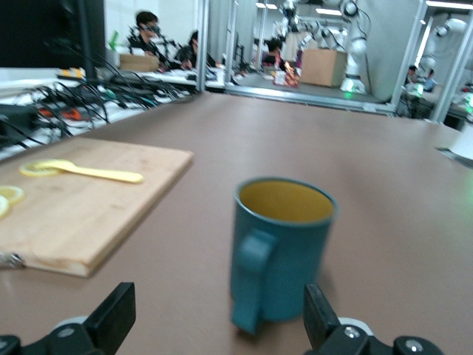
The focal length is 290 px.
[request] For alignment with the gripper, which side of the frame should the cup be shifted toward?
[reply] left
[request] Is the handle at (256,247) to the left of the tool center point of the end effector?
[reply] no
